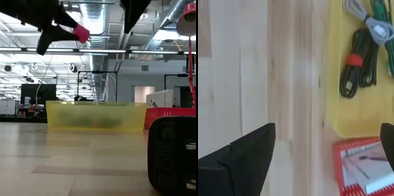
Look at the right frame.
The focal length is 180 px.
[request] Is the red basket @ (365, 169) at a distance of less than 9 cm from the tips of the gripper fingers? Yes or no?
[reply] No
